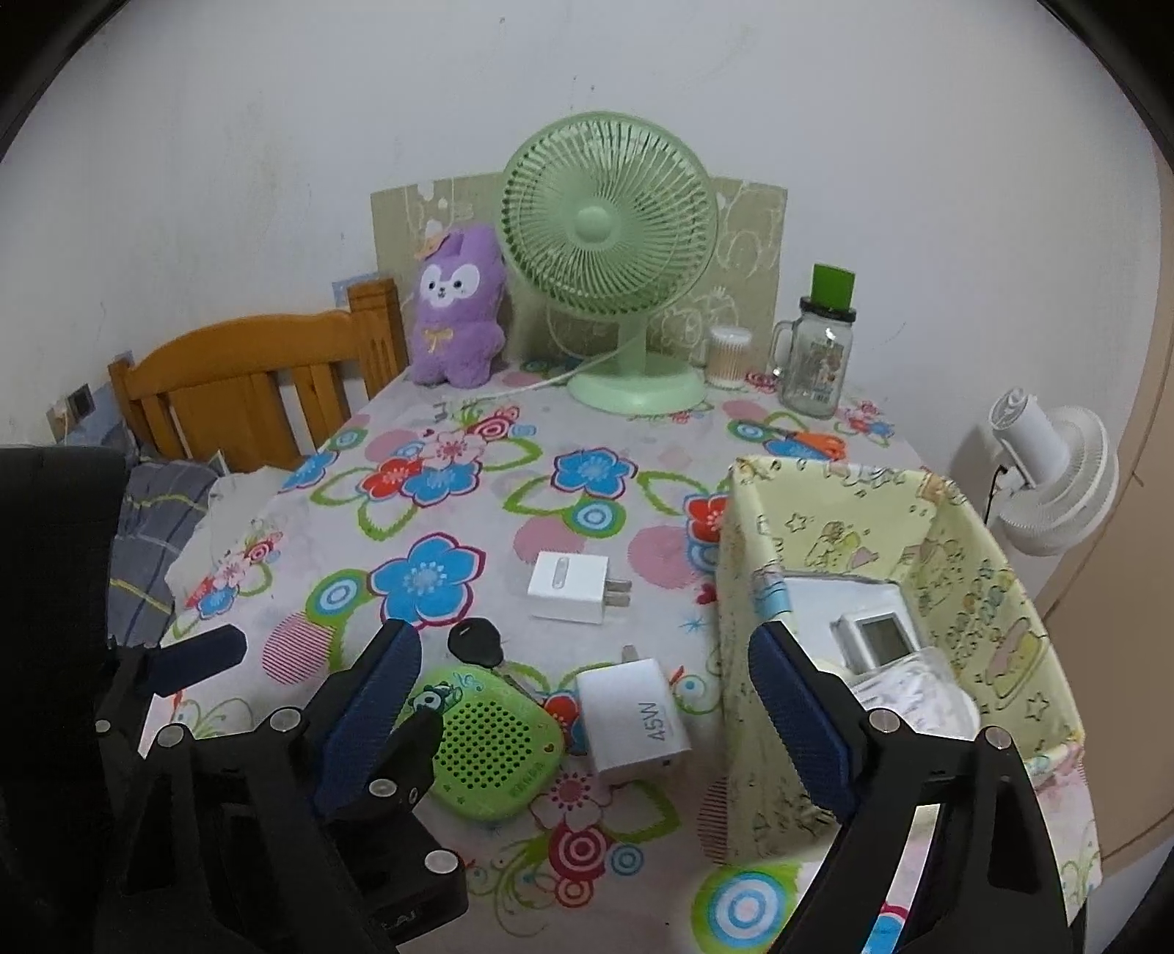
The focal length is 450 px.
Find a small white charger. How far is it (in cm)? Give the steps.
Position in the image: (569, 588)
Edge pixels: (576, 622), (582, 554)
Span in pixels = sqrt((582 - 576)^2 + (622 - 554)^2) = 68 px
True span ≈ 4.3 cm
Depth = focal length * true span / span in pixels = 450 * 4.3 / 68 = 28.5 cm
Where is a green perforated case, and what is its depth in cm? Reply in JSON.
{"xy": [499, 753], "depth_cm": 19.6}
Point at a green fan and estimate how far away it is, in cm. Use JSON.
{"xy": [609, 210], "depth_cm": 33.1}
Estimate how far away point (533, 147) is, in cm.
32.0
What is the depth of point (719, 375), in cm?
55.6
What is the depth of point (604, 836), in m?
0.167
